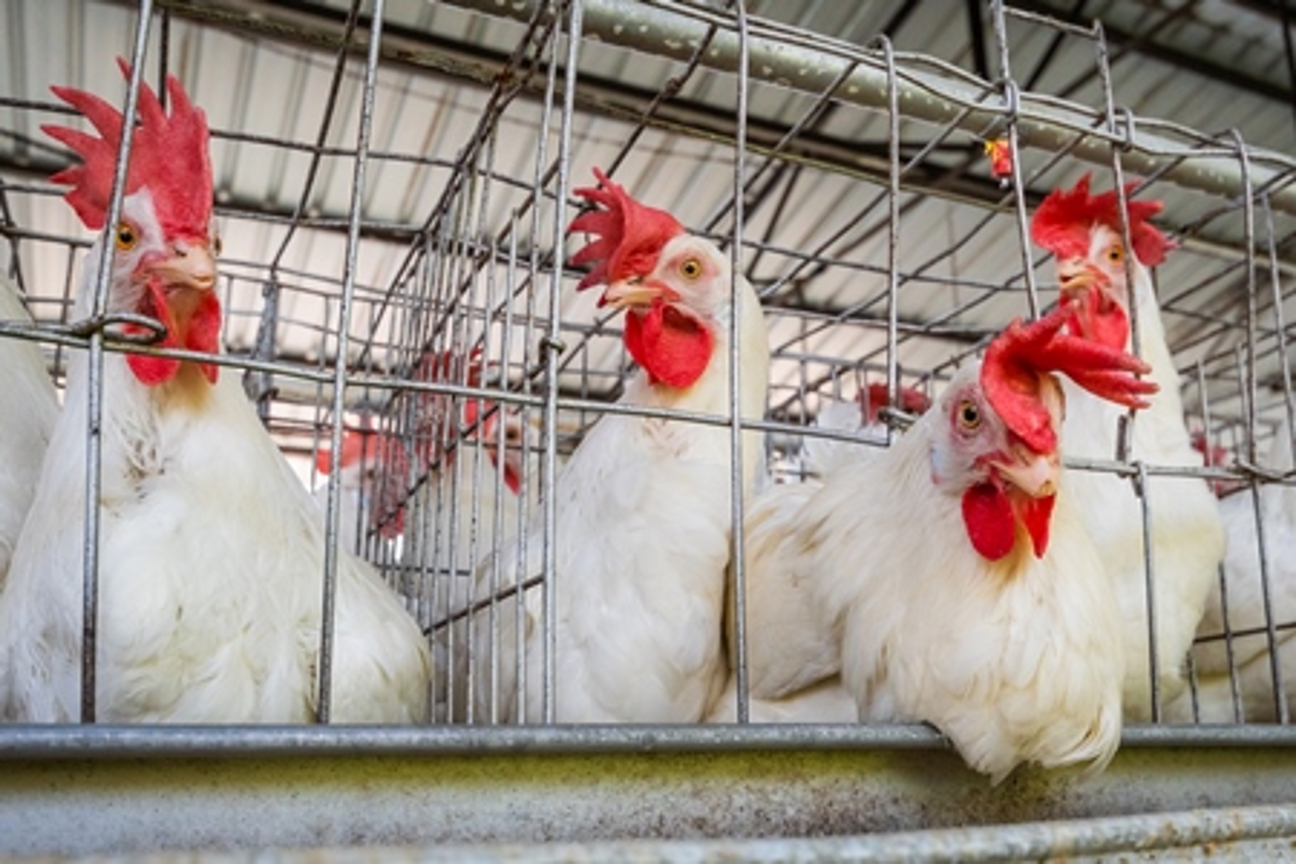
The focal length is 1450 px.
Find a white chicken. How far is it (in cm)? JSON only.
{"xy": [637, 496], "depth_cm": 67.5}
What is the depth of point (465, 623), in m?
0.749
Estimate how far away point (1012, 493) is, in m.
0.535
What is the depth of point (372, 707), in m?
0.592
